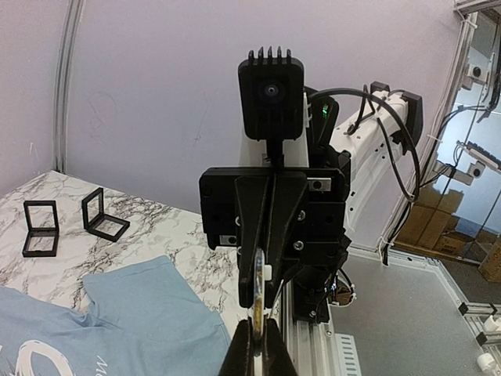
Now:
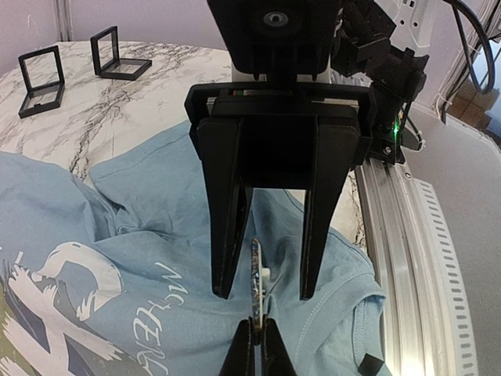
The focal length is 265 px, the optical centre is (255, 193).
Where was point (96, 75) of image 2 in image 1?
[85, 229]
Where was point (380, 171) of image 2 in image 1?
[304, 331]
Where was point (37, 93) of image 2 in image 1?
[36, 234]
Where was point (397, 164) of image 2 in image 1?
[321, 323]
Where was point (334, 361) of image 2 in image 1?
out of view
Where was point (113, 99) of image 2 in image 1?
[98, 259]
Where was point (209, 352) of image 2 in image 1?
out of view
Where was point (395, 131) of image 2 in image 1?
[325, 292]
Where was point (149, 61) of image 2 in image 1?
[128, 222]
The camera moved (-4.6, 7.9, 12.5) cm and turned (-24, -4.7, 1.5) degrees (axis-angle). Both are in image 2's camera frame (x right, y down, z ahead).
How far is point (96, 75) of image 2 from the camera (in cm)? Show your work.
Same point in image 1: (85, 229)
Lens distortion: too large to triangulate
Depth by eye: about 36.8 cm
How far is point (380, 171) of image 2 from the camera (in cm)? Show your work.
Same point in image 1: (304, 331)
Lens distortion: too large to triangulate
Depth by eye: about 32.2 cm
